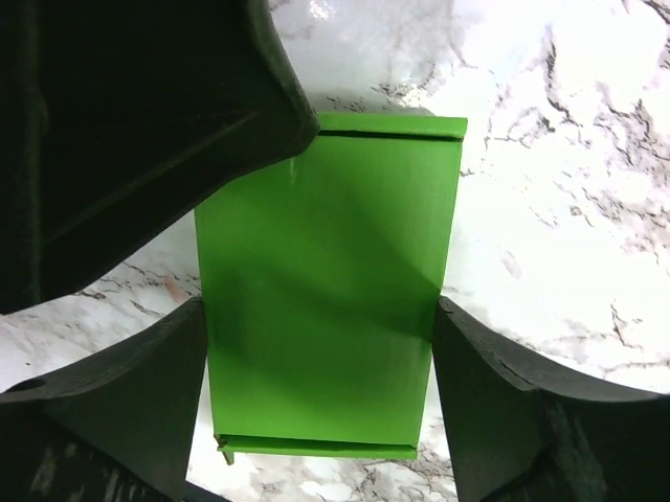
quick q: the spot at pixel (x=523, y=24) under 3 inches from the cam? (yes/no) no
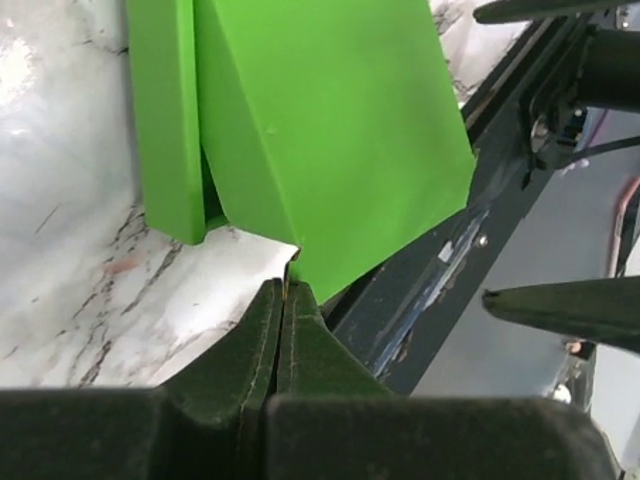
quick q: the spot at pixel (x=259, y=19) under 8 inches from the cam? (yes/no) yes
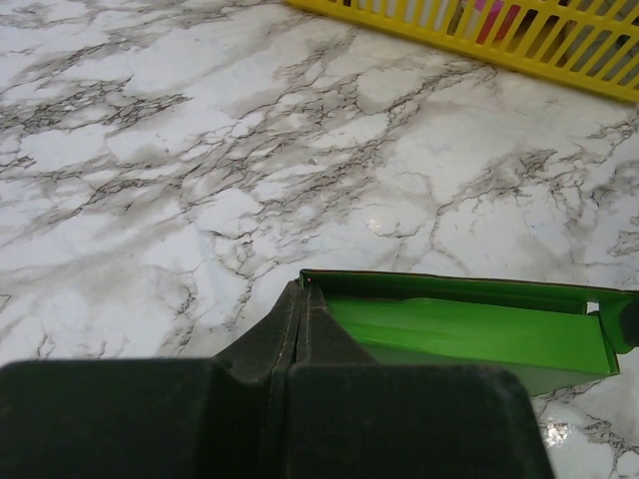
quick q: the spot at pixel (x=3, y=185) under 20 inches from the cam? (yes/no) yes
